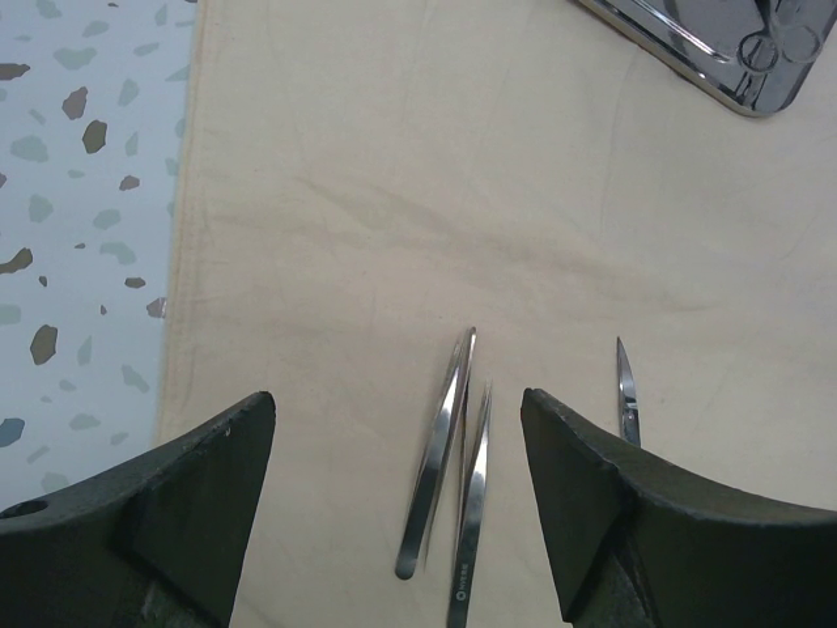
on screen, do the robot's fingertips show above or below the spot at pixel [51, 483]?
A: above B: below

A

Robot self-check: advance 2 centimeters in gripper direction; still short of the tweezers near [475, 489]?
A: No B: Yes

B

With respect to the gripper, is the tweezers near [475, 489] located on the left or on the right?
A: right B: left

A

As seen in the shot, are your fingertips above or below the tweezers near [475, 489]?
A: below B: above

B

